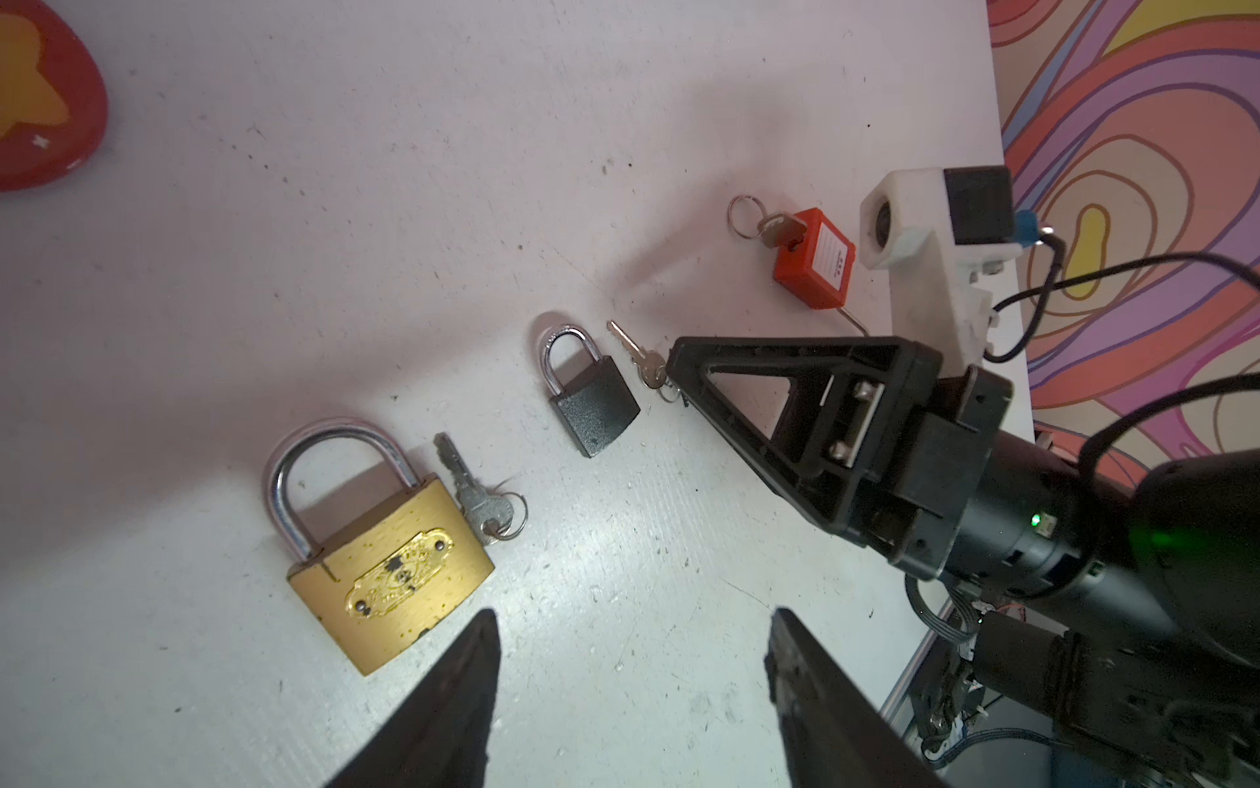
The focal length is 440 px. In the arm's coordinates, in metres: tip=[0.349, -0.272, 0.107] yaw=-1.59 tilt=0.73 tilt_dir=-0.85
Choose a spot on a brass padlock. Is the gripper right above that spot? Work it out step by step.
Brass padlock: at (392, 580)
Going straight down, the gripper lands at: (495, 528)
Gap right in the picture ≈ -0.037 m
Gap up in the picture ≈ -0.006 m
Picture right, in the arm's axes = (cos(yaw), sin(yaw)) = (cos(-1.59), sin(-1.59)) = (-0.019, -1.000)
Picture up, in the arm's axes = (-sin(yaw), cos(yaw)) = (1.000, -0.019)
Move = gap right × picture right + gap up × picture up = -0.037 × (-0.019, -1.000) + (-0.006) × (1.000, -0.019) = (-0.005, 0.037) m
Goal = tip + move = (0.349, -0.272) + (-0.005, 0.037) = (0.344, -0.235) m
Length of the move = √((-0.005)² + 0.037²) = 0.037 m
Lined up (within 0.02 m)? 0.037 ≥ 0.02, so no
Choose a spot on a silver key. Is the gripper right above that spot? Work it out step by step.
Silver key: at (470, 494)
Going straight down, the gripper lands at: (495, 528)
Gap right in the picture ≈ -0.009 m
Gap up in the picture ≈ 0.013 m
Picture right, in the arm's axes = (cos(yaw), sin(yaw)) = (cos(-1.59), sin(-1.59)) = (-0.019, -1.000)
Picture up, in the arm's axes = (-sin(yaw), cos(yaw)) = (1.000, -0.019)
Move = gap right × picture right + gap up × picture up = -0.009 × (-0.019, -1.000) + 0.013 × (1.000, -0.019) = (0.013, 0.009) m
Goal = tip + move = (0.349, -0.272) + (0.013, 0.009) = (0.362, -0.263) m
Length of the move = √(0.013² + 0.009²) = 0.016 m
Lined up (within 0.02 m)? 0.016 < 0.02, so yes
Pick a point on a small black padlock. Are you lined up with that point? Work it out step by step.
Small black padlock: at (596, 406)
Going straight down, the gripper lands at: (495, 528)
Gap right in the picture ≈ 0.038 m
Gap up in the picture ≈ 0.044 m
Picture right, in the arm's axes = (cos(yaw), sin(yaw)) = (cos(-1.59), sin(-1.59)) = (-0.019, -1.000)
Picture up, in the arm's axes = (-sin(yaw), cos(yaw)) = (1.000, -0.019)
Move = gap right × picture right + gap up × picture up = 0.038 × (-0.019, -1.000) + 0.044 × (1.000, -0.019) = (0.043, -0.039) m
Goal = tip + move = (0.349, -0.272) + (0.043, -0.039) = (0.392, -0.311) m
Length of the move = √(0.043² + (-0.039)²) = 0.058 m
Lined up (within 0.02 m)? 0.058 ≥ 0.02, so no
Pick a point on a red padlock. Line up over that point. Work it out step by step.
Red padlock: at (814, 260)
Going straight down, the gripper lands at: (495, 528)
Gap right in the picture ≈ 0.172 m
Gap up in the picture ≈ 0.117 m
Picture right, in the arm's axes = (cos(yaw), sin(yaw)) = (cos(-1.59), sin(-1.59)) = (-0.019, -1.000)
Picture up, in the arm's axes = (-sin(yaw), cos(yaw)) = (1.000, -0.019)
Move = gap right × picture right + gap up × picture up = 0.172 × (-0.019, -1.000) + 0.117 × (1.000, -0.019) = (0.114, -0.174) m
Goal = tip + move = (0.349, -0.272) + (0.114, -0.174) = (0.463, -0.446) m
Length of the move = √(0.114² + (-0.174)²) = 0.208 m
Already lined up (within 0.02 m)? 0.208 ≥ 0.02, so no
